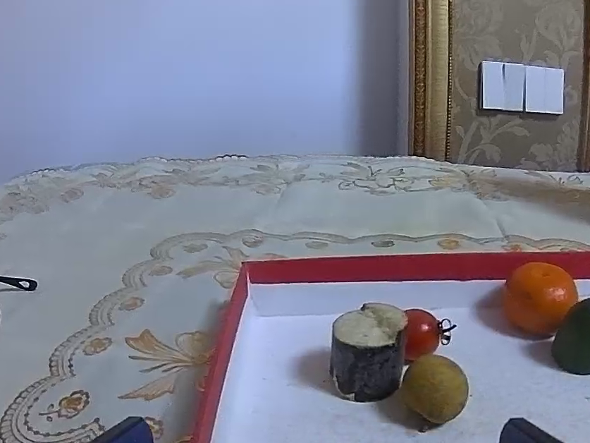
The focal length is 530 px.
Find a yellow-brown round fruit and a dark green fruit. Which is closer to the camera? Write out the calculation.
Yellow-brown round fruit: at (433, 387), depth ≈ 20.9 cm
Dark green fruit: at (579, 348), depth ≈ 24.2 cm
Comparison: 20.9 < 24.2
Closer: yellow-brown round fruit
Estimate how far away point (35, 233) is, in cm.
46.8
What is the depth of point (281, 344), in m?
0.282
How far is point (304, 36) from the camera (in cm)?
90.3
